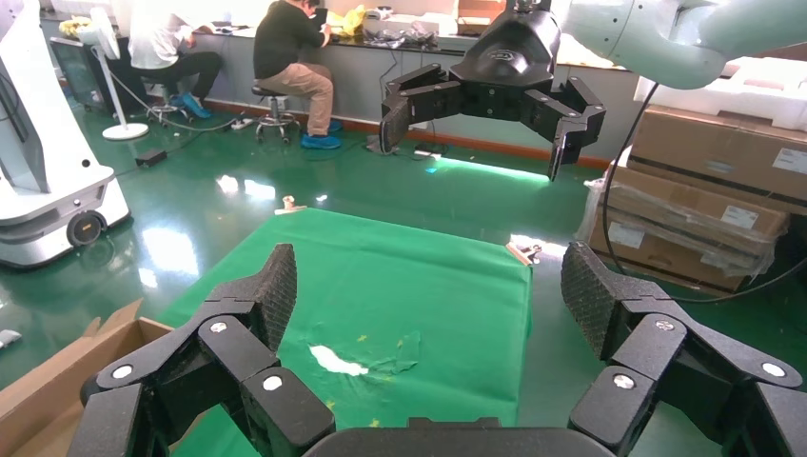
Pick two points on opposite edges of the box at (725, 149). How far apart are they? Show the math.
Actual span: about 28.8 cm
Opposite edges: (715, 192), (734, 118)
Span in pixels = sqrt((734 - 715)^2 + (192 - 118)^2) = 76 px
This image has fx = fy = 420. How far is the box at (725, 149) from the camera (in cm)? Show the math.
Distance = focal length * actual span / span in pixels = 420 * 28.8 / 76 = 159.2 cm
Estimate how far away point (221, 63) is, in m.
3.77
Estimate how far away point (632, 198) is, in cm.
182.1
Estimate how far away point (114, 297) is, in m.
1.87
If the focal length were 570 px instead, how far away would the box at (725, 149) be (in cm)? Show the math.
Distance = focal length * actual span / span in pixels = 570 * 28.8 / 76 = 216.0 cm
